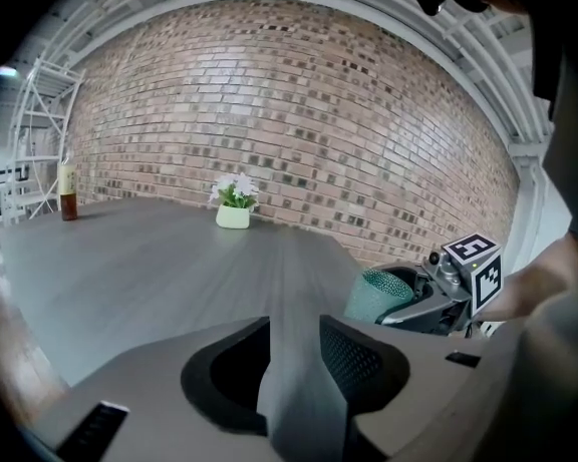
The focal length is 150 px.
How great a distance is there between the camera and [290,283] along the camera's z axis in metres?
0.296

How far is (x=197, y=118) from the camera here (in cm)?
63.2

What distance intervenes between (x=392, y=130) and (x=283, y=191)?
0.724m

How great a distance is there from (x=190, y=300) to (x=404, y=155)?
3.654ft

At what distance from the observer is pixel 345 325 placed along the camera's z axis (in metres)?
0.083

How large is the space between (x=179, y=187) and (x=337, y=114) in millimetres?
919

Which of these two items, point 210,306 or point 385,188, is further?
point 385,188

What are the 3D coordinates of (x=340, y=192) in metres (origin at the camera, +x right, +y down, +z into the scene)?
(0.269, -0.202, 0.759)

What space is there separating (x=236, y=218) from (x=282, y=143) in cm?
44.2

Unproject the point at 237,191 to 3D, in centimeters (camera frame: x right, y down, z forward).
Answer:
(-16.8, -12.8, 47.7)

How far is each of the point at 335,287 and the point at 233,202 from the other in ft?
1.397

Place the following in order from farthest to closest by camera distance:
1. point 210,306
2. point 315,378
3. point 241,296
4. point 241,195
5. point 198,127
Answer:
point 198,127 > point 241,195 > point 241,296 > point 210,306 > point 315,378

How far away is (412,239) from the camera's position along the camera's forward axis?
0.841 meters

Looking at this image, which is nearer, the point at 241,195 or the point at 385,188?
the point at 241,195

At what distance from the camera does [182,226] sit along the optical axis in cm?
43.4

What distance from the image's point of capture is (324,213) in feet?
2.580

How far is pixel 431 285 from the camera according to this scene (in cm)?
14.0

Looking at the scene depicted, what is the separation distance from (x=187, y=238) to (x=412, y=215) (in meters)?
1.156

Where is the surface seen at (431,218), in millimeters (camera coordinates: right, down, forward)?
(991, -96, 809)

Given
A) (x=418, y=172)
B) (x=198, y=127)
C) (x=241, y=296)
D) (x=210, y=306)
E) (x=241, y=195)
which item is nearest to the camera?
(x=210, y=306)

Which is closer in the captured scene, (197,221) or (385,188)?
(197,221)

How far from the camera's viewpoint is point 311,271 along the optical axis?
368 mm

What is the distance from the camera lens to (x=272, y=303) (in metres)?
0.229
